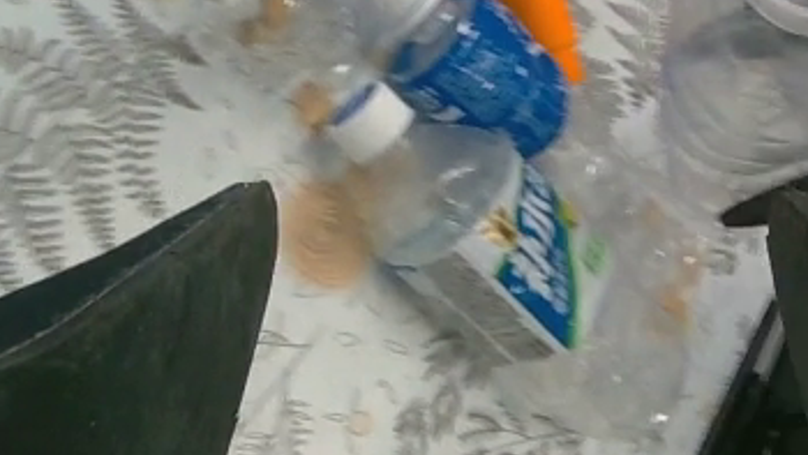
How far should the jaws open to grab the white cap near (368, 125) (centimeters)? 3
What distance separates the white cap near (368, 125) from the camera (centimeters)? 35
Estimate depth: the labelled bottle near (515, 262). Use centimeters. 36
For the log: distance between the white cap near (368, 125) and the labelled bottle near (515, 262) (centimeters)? 8
